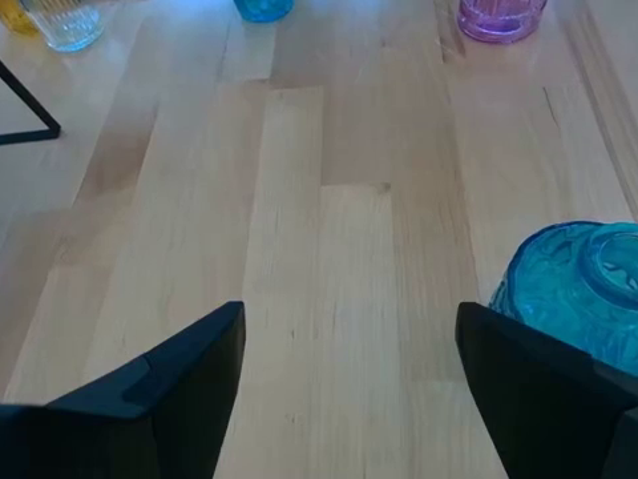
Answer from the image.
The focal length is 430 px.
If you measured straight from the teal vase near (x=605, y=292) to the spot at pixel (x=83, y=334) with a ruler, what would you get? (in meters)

0.269

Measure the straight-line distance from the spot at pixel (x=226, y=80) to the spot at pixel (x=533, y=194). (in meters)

0.251

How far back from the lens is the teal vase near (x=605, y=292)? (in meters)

0.134

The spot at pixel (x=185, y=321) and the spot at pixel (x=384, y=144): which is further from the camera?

spot at pixel (x=384, y=144)

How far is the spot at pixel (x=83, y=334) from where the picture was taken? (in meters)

0.259

